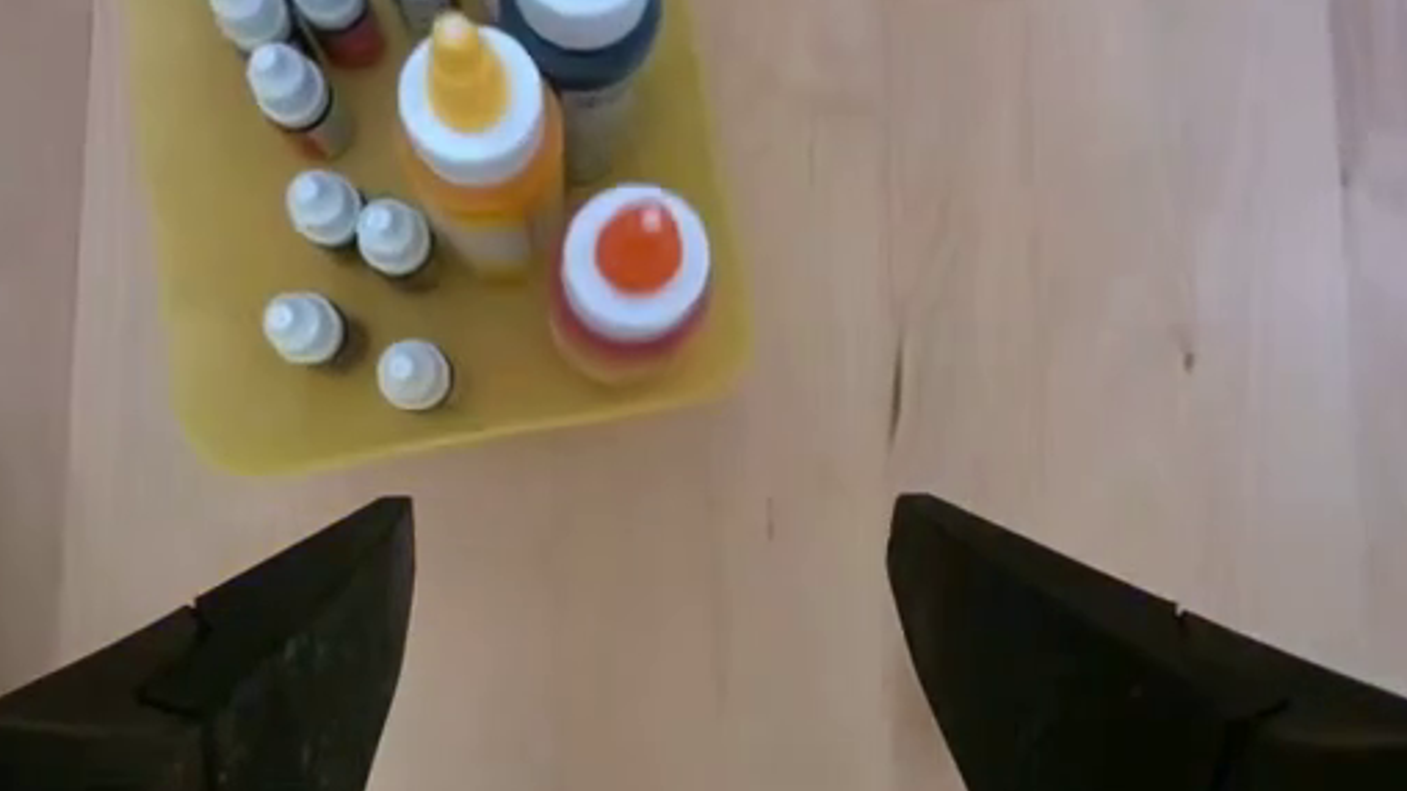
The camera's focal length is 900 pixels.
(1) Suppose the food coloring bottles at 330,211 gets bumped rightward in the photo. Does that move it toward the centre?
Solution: Yes
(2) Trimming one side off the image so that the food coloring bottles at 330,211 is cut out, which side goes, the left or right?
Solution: Left
